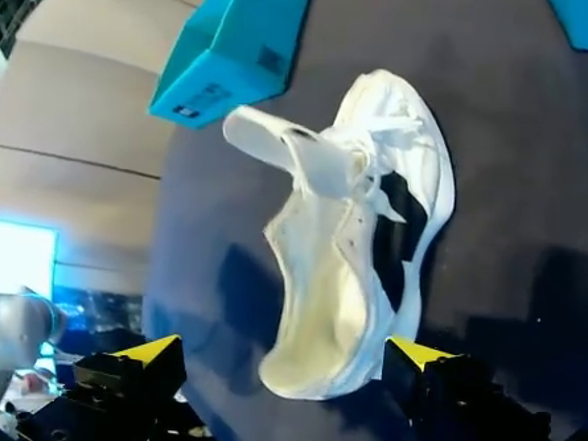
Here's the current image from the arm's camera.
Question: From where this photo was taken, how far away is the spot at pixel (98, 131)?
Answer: about 137.2 cm

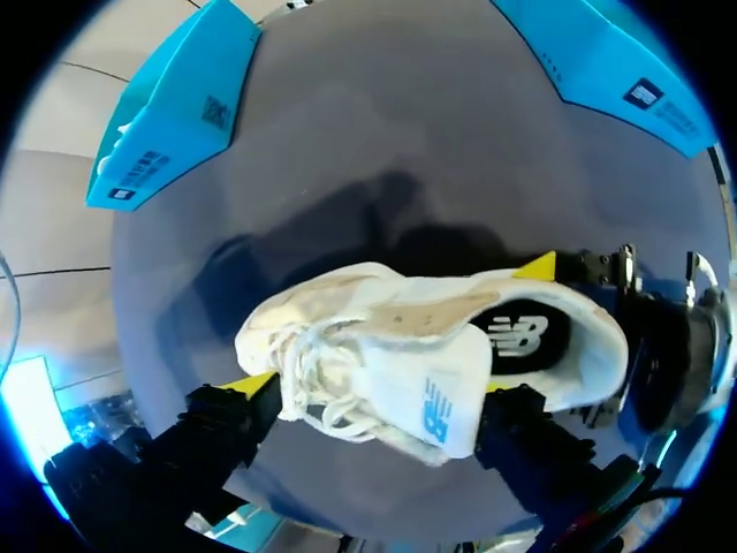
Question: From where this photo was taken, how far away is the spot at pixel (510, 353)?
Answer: about 14.9 cm

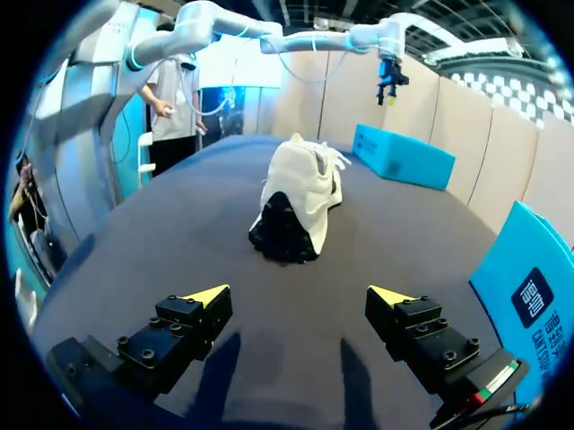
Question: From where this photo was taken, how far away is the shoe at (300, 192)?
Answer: about 17.4 cm

